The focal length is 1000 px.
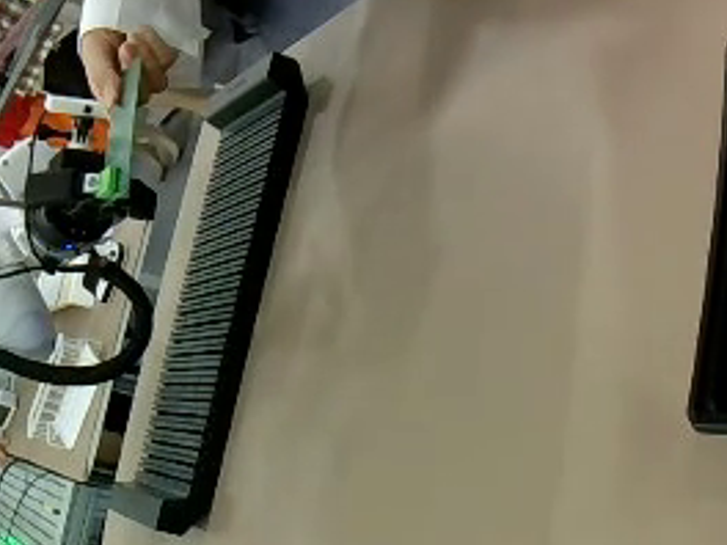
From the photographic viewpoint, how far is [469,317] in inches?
24.54

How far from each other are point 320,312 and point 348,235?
0.07 m

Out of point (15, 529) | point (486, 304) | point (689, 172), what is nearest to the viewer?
point (689, 172)

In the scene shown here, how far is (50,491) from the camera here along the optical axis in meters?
2.15

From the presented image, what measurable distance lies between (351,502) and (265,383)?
210mm

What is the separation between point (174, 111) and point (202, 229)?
384.1 centimetres

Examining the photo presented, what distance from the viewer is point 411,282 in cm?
70.0

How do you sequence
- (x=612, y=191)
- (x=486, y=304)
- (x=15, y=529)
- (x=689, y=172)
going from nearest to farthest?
(x=689, y=172) → (x=612, y=191) → (x=486, y=304) → (x=15, y=529)

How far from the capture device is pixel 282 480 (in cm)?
77.8

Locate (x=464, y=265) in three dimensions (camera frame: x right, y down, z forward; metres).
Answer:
(0.066, -0.005, 0.647)

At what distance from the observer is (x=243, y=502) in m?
0.83

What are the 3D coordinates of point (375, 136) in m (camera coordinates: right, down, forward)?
(0.011, -0.114, 0.822)

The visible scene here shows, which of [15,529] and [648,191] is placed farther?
[15,529]

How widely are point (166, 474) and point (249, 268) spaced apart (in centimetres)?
22.0

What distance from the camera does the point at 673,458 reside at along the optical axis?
0.44 metres

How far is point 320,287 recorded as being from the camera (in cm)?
82.6

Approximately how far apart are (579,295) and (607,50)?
6.16 inches

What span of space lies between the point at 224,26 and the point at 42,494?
9.190ft

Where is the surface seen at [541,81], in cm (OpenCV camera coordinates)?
(11.6, -12.6, 63.3)

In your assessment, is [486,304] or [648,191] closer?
[648,191]

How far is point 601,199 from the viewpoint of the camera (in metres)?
0.54

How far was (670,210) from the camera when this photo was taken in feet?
1.61
